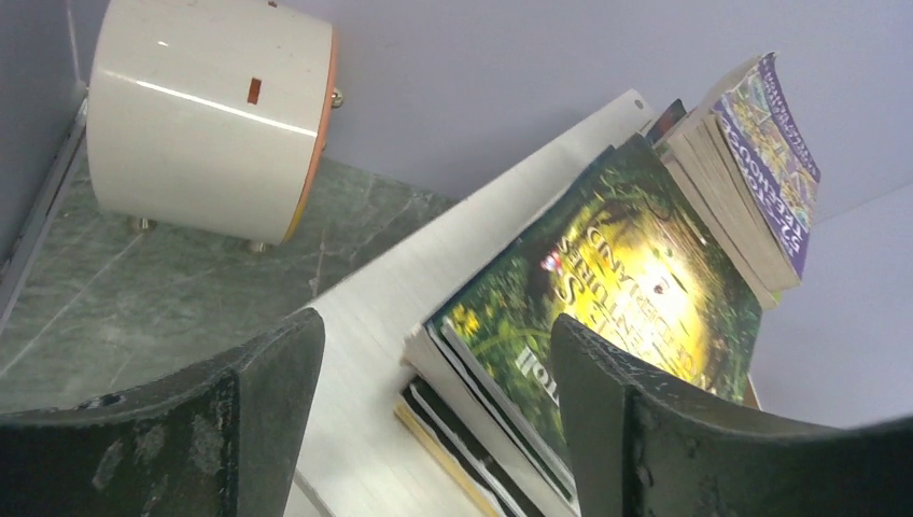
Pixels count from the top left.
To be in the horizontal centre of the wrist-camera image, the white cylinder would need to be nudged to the right.
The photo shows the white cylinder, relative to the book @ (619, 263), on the left.
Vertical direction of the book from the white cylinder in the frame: down
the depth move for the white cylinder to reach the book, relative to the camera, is closer
